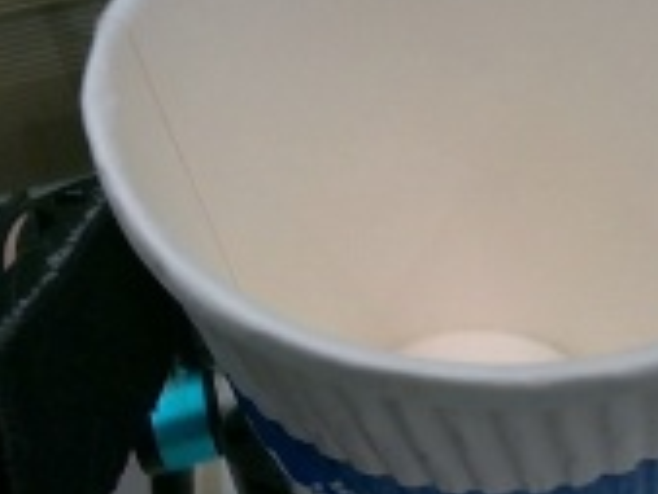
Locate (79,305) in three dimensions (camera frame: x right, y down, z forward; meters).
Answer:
(-0.023, 0.006, 0.083)

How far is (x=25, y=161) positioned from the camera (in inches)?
107.36

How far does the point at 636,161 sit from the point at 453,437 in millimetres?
60

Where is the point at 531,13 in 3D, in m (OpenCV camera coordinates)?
(0.027, -0.031, 0.111)

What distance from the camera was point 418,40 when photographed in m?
0.114

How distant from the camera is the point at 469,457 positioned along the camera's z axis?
0.070m

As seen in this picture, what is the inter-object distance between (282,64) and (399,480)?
0.054 m

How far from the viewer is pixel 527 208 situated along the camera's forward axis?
0.129 m

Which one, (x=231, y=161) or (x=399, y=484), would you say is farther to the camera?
(x=231, y=161)

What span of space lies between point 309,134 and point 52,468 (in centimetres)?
5.4

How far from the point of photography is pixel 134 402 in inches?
3.71

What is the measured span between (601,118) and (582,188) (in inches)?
0.49

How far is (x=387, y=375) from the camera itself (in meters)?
0.063

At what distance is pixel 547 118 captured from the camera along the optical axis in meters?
0.120

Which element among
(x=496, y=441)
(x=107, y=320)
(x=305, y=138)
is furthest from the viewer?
(x=305, y=138)

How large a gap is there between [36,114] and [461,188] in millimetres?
2724

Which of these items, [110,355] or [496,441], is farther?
[110,355]

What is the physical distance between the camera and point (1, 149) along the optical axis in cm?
270.4

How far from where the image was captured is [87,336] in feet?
0.277

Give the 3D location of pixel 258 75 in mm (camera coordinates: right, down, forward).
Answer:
(-8, -21, 104)

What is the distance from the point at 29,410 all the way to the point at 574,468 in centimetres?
4.7

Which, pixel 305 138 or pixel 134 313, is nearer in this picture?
pixel 134 313

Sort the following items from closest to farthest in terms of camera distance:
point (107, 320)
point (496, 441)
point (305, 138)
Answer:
point (496, 441), point (107, 320), point (305, 138)
